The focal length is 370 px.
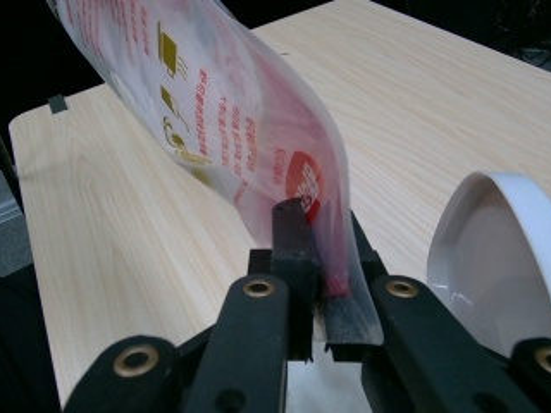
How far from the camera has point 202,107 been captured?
6.03 inches

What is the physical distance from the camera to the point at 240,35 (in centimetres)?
10.8

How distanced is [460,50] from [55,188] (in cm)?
53.0

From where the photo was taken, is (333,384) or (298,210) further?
(333,384)

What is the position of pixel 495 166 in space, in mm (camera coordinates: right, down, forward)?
(210, -39, 355)

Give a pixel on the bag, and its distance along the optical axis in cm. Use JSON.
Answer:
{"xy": [229, 128], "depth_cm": 14.5}

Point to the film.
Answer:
(328, 281)

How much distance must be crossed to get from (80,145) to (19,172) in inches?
2.78

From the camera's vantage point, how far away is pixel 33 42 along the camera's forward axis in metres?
0.969

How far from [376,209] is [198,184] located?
0.174m

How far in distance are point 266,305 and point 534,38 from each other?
6.621 feet

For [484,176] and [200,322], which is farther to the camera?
[200,322]

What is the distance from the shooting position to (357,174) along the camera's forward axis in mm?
365

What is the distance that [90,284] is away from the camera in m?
0.311

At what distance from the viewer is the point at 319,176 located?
0.096 metres

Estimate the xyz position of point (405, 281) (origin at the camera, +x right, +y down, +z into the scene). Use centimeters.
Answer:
(2.7, 1.5, 7.6)

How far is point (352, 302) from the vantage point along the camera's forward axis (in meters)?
0.077

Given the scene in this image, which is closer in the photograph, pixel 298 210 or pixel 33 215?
pixel 298 210

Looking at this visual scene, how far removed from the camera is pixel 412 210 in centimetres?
33.0
